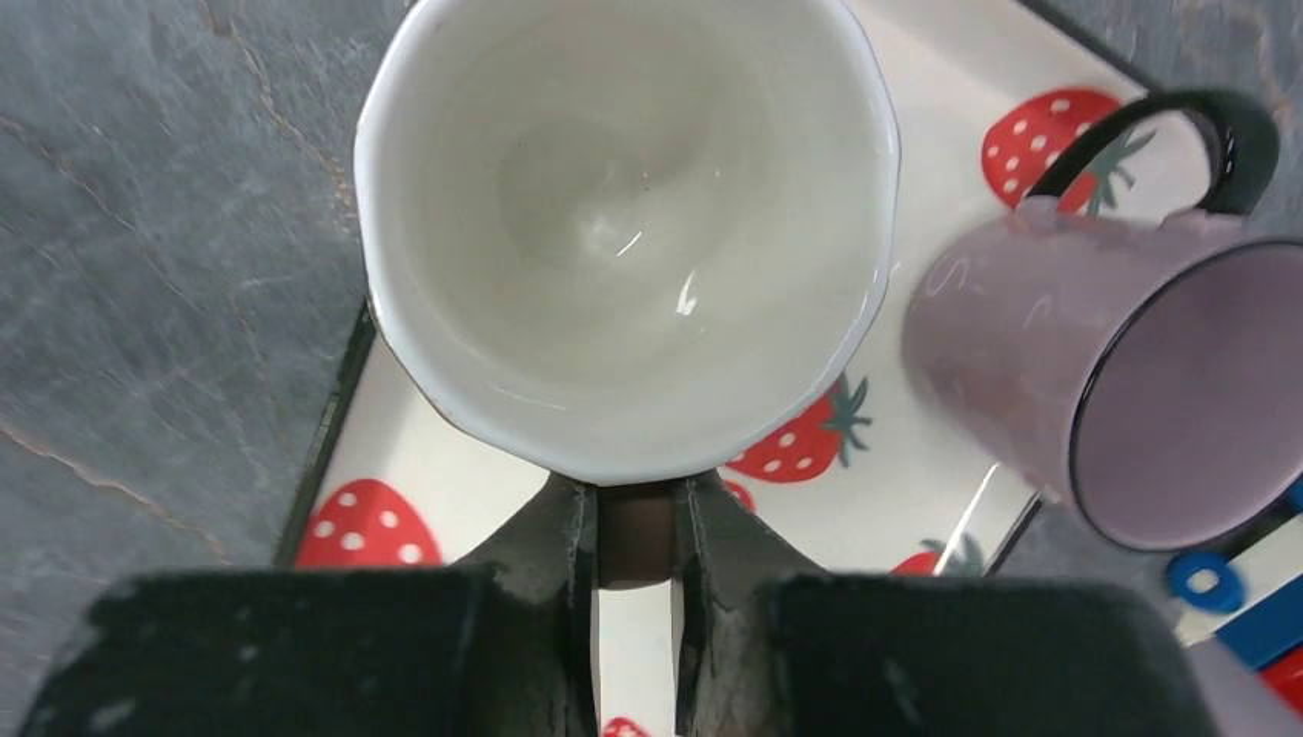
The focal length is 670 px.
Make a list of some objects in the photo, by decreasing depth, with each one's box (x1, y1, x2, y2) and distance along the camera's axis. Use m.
blue plastic object: [1166, 551, 1246, 614]; 0.306 m
purple mug: [902, 91, 1303, 550]; 0.228 m
strawberry print tray: [278, 0, 1208, 737]; 0.221 m

